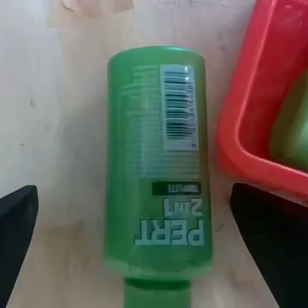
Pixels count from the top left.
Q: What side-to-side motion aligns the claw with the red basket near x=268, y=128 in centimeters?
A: 5.1 cm to the right
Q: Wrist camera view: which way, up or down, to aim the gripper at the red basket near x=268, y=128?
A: up
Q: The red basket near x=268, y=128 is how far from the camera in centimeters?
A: around 11.1 cm
